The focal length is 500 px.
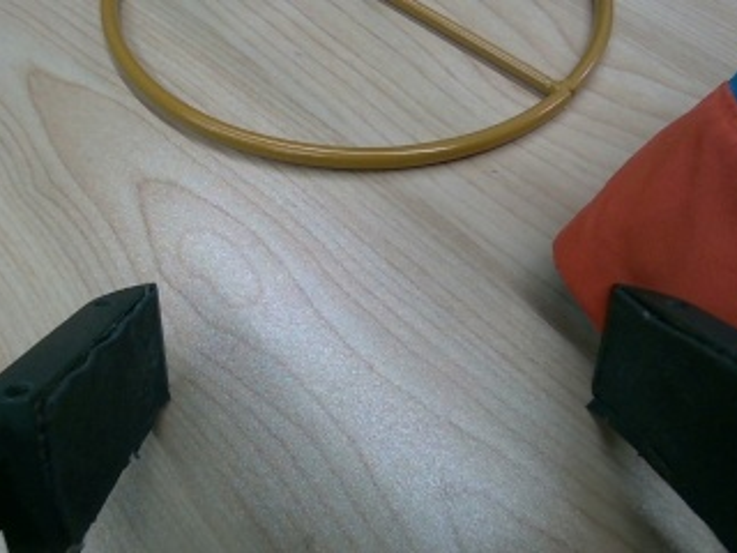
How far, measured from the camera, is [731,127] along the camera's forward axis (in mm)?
83

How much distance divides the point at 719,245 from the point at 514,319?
3.8cm

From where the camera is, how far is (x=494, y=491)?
0.092 meters

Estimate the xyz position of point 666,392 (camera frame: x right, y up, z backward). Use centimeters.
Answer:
(4.2, -1.6, -7.3)

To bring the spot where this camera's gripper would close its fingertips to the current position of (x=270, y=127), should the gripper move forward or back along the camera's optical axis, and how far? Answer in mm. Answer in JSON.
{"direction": "forward", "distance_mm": 19}

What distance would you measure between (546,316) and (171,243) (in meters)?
0.085

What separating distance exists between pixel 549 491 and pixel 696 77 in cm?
12.7

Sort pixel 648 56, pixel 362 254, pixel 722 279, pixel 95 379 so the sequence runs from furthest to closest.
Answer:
pixel 648 56, pixel 362 254, pixel 722 279, pixel 95 379

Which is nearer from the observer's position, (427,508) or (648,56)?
(427,508)

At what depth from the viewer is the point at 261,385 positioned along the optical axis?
0.098m

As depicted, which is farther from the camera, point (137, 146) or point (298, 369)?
point (137, 146)

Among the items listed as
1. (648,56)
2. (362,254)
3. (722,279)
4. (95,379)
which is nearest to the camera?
(95,379)

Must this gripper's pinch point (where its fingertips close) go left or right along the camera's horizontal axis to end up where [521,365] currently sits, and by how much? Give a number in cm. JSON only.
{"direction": "right", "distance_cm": 2.9}

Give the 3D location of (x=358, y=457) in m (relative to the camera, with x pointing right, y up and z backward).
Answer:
(-0.002, -0.034, -0.093)

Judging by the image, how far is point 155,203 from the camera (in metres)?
0.118

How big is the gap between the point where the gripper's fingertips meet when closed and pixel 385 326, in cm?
0.8

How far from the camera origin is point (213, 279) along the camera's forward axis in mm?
109

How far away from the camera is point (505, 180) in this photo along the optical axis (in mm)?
126

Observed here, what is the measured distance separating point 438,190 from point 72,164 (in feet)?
0.305

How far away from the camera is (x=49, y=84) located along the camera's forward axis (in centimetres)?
13.6

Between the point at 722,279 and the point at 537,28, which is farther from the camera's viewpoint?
the point at 537,28

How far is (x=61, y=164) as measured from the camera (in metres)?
0.122

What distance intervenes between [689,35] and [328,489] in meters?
0.167

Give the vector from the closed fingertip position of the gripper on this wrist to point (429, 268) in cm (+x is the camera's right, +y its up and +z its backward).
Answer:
(1.2, 0.8, -0.1)

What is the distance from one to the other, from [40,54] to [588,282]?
16.0 centimetres

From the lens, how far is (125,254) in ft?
0.365

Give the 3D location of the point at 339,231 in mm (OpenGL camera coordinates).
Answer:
(-7, 10, -117)
